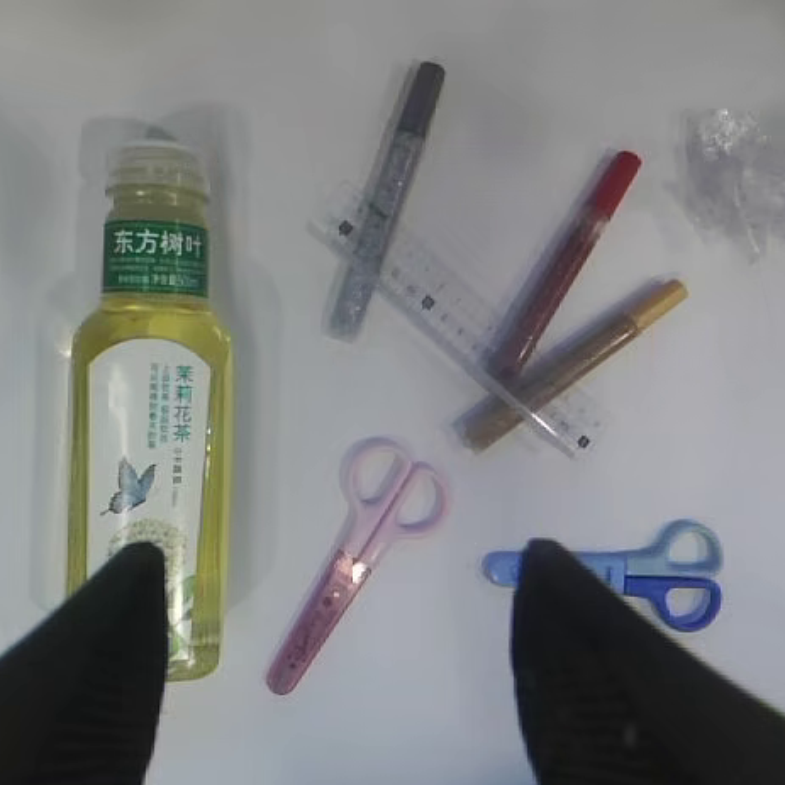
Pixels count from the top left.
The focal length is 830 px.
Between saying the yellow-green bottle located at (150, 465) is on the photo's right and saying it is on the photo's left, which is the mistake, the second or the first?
The first
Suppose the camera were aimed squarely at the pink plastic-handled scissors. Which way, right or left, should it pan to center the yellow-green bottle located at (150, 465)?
Left
